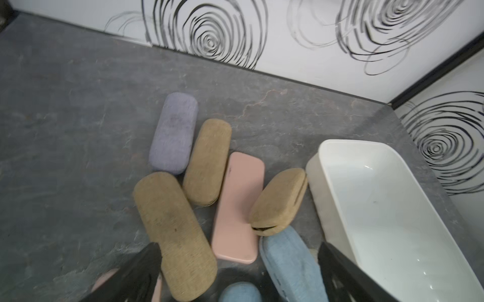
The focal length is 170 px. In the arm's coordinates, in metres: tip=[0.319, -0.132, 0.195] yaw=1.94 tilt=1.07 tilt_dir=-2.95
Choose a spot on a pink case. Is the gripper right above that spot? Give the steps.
Pink case: at (234, 237)
Spot straight below the gripper: (205, 260)
Offset right in the image ≈ 0.039 m
Offset up in the image ≈ 0.027 m
Image right, in the arm's axes = (cos(yaw), sin(yaw)) = (cos(1.94), sin(1.94)) = (-0.361, 0.933)
Image up, in the arm's axes = (-sin(yaw), cos(yaw)) = (-0.933, -0.361)
Move = offset right · image right + offset up · image up = 0.039 · (-0.361, 0.933) + 0.027 · (-0.933, -0.361) = (-0.039, 0.027) m
Goal = tip + move = (0.319, -0.132) + (-0.039, 0.027) = (0.280, -0.105) m
Length of the move = √((-0.039)² + 0.027²) = 0.047 m
Lined up (within 0.02 m)? 0.047 ≥ 0.02, so no
